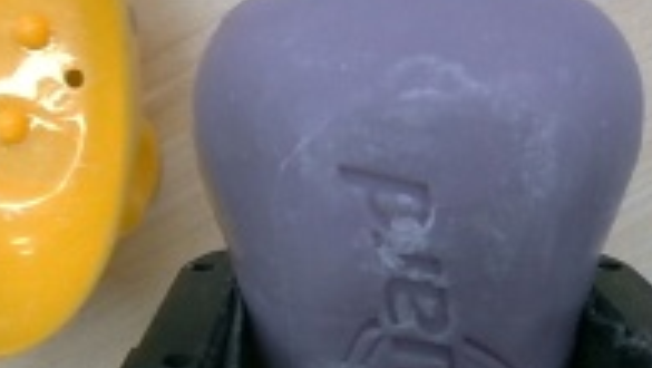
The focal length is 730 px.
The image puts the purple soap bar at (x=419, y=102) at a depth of 6.8 cm.
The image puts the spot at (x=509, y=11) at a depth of 7.4 cm.
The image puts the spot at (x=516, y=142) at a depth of 6.8 cm.
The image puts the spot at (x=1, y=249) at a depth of 15.2 cm.
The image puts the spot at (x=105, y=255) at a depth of 12.7 cm.
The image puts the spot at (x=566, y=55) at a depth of 7.1 cm.
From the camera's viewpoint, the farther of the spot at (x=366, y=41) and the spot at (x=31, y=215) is the spot at (x=31, y=215).
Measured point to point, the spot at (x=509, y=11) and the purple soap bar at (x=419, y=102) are 1.5 cm apart.
